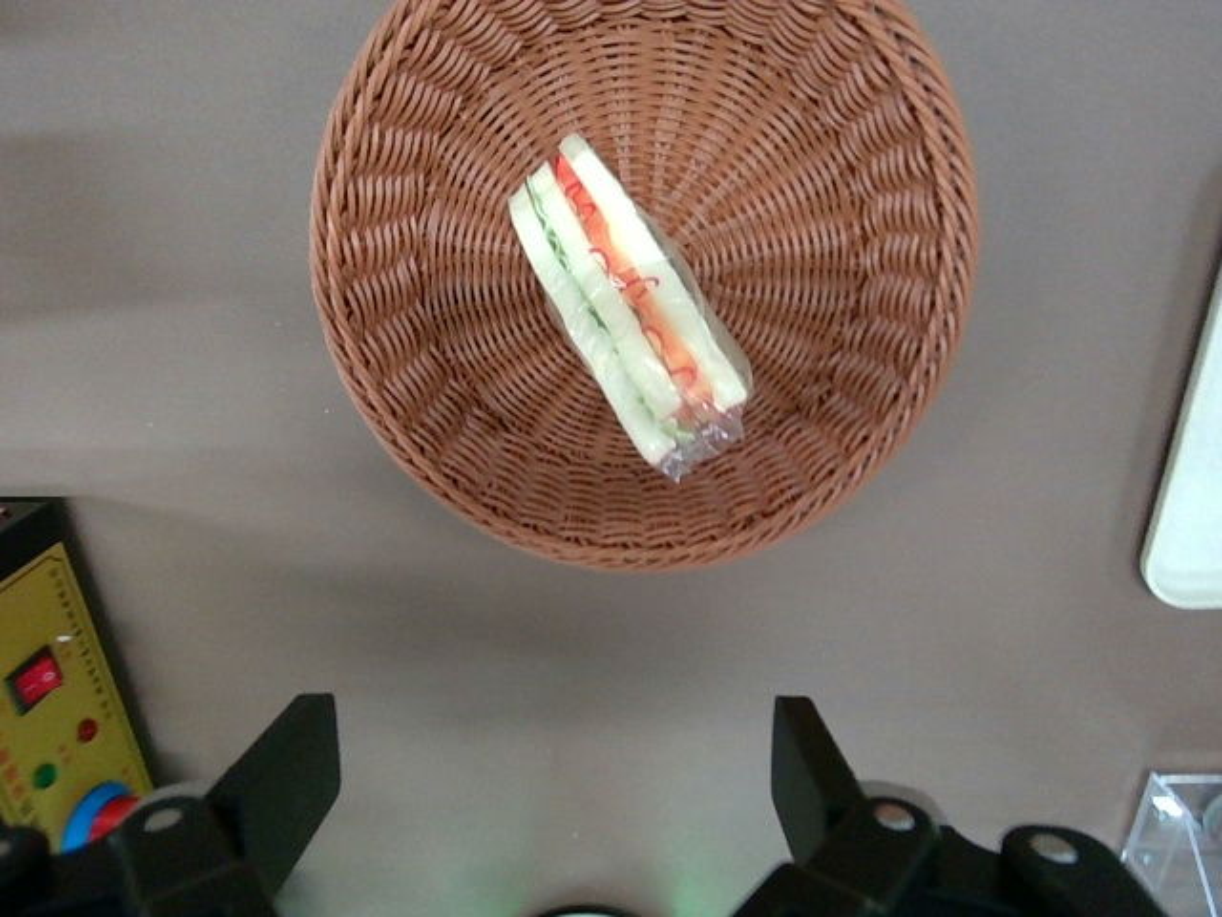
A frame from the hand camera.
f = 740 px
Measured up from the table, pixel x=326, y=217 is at 2.1 inches.
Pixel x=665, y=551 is 2.1 inches above the table.
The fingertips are 10.2 inches off the table.
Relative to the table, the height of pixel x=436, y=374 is 0.8 inches.
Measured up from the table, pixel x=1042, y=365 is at 0.0 inches.
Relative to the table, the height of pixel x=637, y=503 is 1.1 inches.
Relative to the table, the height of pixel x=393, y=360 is 1.4 inches.
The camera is 15.2 inches above the table.
